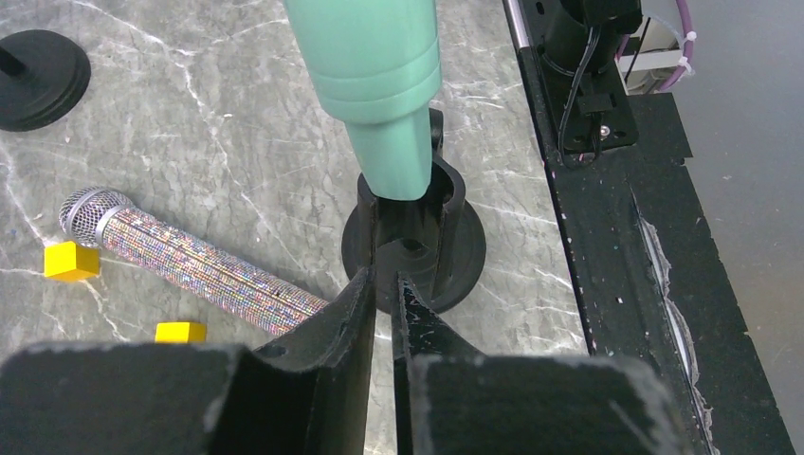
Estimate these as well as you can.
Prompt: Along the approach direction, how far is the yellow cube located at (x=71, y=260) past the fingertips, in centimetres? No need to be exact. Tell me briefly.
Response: 10 cm along the approach axis.

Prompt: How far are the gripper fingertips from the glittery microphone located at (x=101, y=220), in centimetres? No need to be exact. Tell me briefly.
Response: Around 27 cm to the glittery microphone.

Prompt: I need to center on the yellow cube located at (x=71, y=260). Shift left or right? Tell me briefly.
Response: Pretty sure it's left.

